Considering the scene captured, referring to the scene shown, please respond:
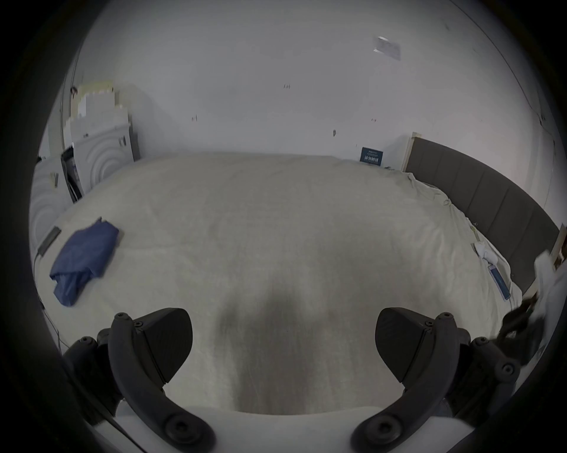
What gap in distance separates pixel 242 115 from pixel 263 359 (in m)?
1.203

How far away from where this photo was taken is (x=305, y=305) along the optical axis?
0.728ft

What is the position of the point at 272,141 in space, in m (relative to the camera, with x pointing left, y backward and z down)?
(0.076, -1.028, -0.576)

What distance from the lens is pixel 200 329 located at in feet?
0.565

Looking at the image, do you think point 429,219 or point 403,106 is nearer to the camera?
point 429,219

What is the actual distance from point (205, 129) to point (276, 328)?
4.106 ft

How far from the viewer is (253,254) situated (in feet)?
0.947

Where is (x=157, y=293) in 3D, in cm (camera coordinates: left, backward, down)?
(19.5, -19.8, 10.2)

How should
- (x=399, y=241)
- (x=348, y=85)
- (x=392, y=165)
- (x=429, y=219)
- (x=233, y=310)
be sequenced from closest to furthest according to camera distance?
1. (x=233, y=310)
2. (x=399, y=241)
3. (x=429, y=219)
4. (x=348, y=85)
5. (x=392, y=165)

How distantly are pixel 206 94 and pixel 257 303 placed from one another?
4.163 ft

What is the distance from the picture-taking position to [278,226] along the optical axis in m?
0.359

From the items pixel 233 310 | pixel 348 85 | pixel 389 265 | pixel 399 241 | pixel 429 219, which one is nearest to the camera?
pixel 233 310

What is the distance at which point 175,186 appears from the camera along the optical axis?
1.618ft

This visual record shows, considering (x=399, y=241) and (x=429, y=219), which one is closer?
(x=399, y=241)

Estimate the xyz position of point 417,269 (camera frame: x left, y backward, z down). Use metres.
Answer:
(-0.288, -0.280, 0.092)

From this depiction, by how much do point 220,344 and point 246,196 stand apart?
372mm

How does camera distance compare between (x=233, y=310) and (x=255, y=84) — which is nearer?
(x=233, y=310)

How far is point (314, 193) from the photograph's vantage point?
0.508 meters

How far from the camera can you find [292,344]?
17.5cm

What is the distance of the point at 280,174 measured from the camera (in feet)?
2.042

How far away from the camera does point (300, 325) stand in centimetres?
19.8

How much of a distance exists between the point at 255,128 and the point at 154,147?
880mm

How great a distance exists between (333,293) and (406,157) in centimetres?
125.4
